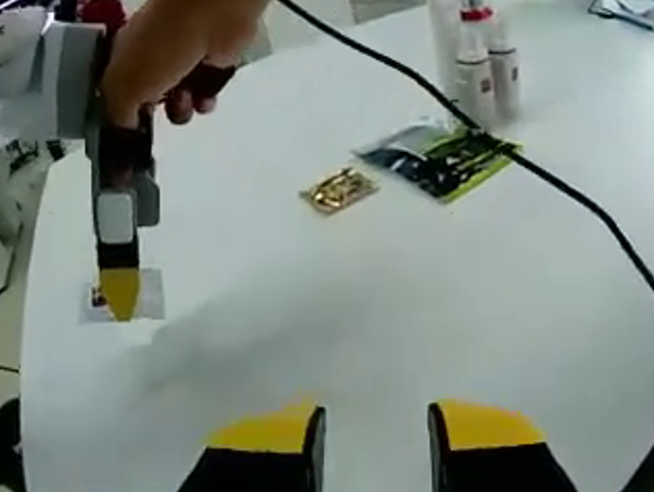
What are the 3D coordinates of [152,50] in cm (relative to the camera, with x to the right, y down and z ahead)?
(-9.1, -9.6, 19.5)

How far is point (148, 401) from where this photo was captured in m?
0.27

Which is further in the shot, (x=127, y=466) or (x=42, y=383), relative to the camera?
(x=42, y=383)

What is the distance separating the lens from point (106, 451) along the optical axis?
24.5 centimetres

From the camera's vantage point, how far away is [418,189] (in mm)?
396

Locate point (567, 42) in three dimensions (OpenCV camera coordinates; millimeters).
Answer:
(442, -372, 658)

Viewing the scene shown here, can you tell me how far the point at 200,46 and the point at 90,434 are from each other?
264 mm

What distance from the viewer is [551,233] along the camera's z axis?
0.982 feet

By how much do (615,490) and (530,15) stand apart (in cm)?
108.5

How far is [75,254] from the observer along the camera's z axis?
1.580 feet

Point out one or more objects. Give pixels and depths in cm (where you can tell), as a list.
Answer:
- sachet (152,293)
- green-black packet (439,160): 42.2 cm
- gold packet (341,192): 43.0 cm
- black cable (607,223)
- table (372,302): 30.0 cm

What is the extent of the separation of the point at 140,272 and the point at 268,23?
2.70 meters

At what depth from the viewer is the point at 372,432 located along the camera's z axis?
221 millimetres

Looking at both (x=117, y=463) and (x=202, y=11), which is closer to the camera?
(x=202, y=11)

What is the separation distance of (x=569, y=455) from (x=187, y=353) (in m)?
0.26

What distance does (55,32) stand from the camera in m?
0.18

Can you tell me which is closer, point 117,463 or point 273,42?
point 117,463

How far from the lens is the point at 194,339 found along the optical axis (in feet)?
1.03
